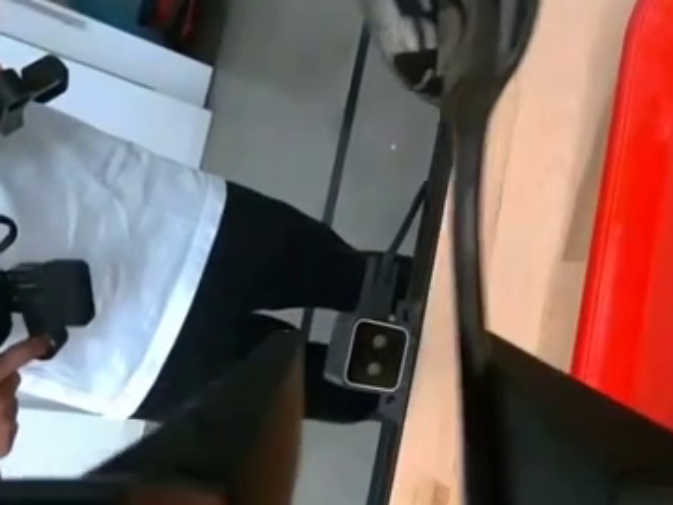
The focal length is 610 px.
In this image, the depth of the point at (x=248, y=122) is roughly 2.6 m.
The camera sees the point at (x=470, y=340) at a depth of 0.1 m.
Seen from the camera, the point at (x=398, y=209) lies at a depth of 1.7 m.
